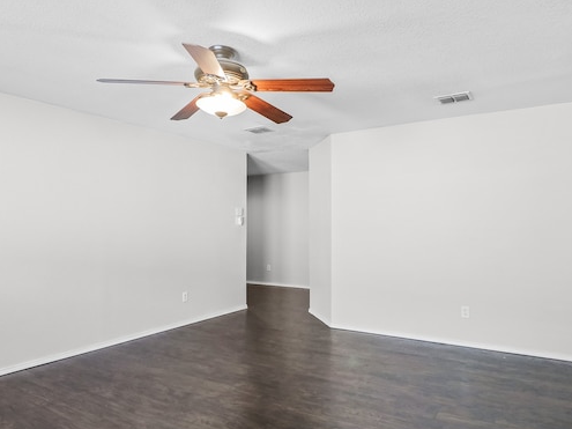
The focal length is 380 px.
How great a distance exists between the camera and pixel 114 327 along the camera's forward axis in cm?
417

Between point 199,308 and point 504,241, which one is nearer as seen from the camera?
point 504,241

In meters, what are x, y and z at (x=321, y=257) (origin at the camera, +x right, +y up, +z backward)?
(0.49, -0.59, -5.14)

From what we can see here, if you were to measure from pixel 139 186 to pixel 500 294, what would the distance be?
4.13m

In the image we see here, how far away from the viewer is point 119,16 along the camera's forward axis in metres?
2.15

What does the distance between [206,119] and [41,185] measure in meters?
1.73

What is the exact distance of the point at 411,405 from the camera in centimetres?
264

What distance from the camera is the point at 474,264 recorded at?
3962mm

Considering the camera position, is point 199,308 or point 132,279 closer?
point 132,279

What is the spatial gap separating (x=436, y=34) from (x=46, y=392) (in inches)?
147

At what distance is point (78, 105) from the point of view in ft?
12.2

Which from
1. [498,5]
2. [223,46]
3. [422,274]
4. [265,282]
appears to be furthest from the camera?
[265,282]

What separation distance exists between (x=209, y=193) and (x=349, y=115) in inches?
92.1

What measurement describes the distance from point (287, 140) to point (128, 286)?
268cm

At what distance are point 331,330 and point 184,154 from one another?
115 inches

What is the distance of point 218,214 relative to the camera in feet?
18.1

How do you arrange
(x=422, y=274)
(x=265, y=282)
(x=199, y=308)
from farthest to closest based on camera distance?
1. (x=265, y=282)
2. (x=199, y=308)
3. (x=422, y=274)

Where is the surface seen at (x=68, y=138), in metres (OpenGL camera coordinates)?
(-2.15, 0.75, -3.84)

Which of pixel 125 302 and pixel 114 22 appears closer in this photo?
pixel 114 22

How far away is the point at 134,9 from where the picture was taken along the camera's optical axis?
82.2 inches

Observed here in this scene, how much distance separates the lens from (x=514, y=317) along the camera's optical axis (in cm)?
375

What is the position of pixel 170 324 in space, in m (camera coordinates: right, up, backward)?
(-1.44, -1.38, -4.75)

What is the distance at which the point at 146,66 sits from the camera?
9.09ft
